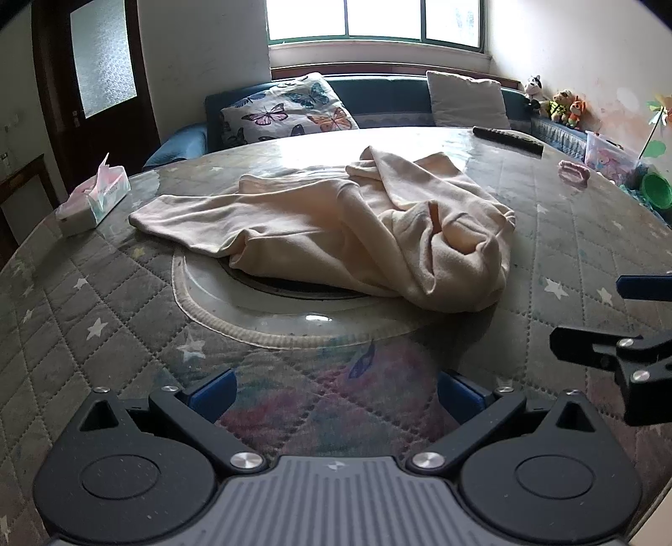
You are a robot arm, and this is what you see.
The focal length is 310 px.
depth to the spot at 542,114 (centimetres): 167.1
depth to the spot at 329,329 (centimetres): 19.9
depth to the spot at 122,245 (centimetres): 29.9
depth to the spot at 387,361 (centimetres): 17.8
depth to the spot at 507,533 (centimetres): 3.6
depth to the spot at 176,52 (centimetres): 125.3
